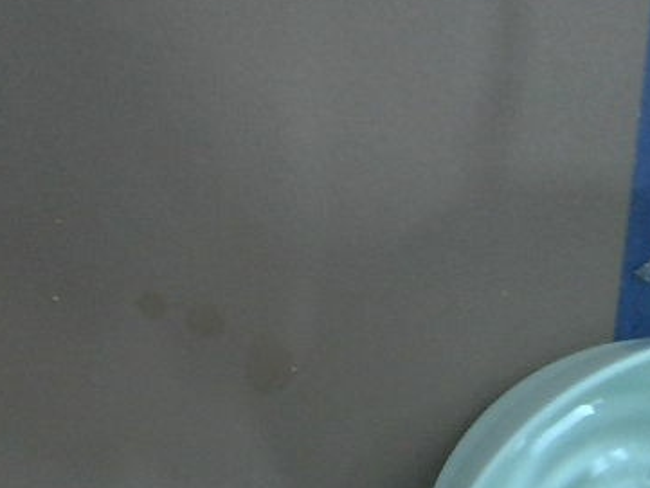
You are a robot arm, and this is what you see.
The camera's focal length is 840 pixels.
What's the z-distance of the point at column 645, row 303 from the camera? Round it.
17 cm

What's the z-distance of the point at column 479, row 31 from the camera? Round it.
16 cm

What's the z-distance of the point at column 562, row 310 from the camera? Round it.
17 cm

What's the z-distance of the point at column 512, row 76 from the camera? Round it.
17 cm

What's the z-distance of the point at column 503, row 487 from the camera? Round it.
17 cm

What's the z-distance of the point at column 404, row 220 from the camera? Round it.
17 cm

